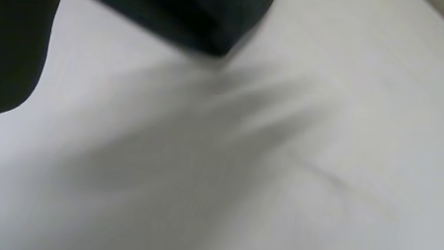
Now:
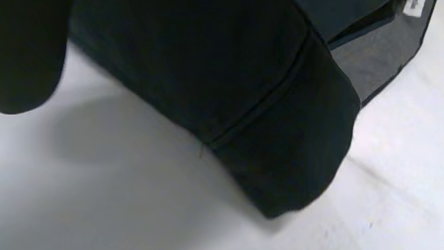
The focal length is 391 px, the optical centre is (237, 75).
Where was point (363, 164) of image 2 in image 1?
[329, 172]
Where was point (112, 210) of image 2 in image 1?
[121, 239]
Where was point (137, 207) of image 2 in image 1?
[140, 233]
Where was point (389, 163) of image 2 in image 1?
[352, 168]
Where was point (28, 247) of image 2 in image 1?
out of view
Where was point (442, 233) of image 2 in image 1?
[399, 225]
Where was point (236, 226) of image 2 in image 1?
[221, 240]
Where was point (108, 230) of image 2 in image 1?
out of view
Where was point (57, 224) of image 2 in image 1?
out of view
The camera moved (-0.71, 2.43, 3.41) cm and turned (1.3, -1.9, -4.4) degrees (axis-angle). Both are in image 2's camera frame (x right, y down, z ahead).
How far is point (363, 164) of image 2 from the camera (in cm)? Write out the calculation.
In image 1: (329, 172)
Lens distortion: small
With the camera's turn undone = (329, 172) rotated by (-1.3, 1.9, 4.4) degrees = (335, 190)
Shift in x = 335 − 363 = -28 px
Pixels from centre = 335 − 237 = 98 px
Depth = (focal length × move right − pixels from centre × move ahead) / shift = (391 × (-0.71) − 98 × 3.41) / (-28) = (-277.61 − 334.18) / (-28) = -611.79 / (-28) = 21.8 cm
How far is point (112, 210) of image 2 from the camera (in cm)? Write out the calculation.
In image 1: (121, 239)
Lens distortion: small
With the camera's turn undone = (121, 239) rotated by (-1.3, 1.9, 4.4) degrees = (121, 239)
Shift in y = 239 − 210 = 29 px
Pixels from centre = 239 − 75 = 164 px
Depth = (focal length × move down − pixels from centre × move ahead) / shift = (391 × 2.43 − 164 × 3.41) / 29 = (950.13 − 559.24) / 29 = 390.89 / 29 = 13.5 cm
